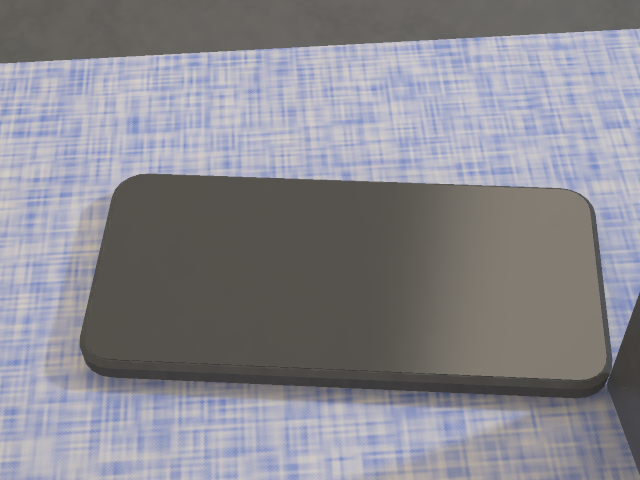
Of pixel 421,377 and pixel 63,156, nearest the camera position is pixel 421,377.
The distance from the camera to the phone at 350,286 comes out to 13 in.
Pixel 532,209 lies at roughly 14 in from the camera.
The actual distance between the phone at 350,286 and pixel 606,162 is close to 4 in.
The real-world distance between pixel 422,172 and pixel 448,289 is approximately 2 in.
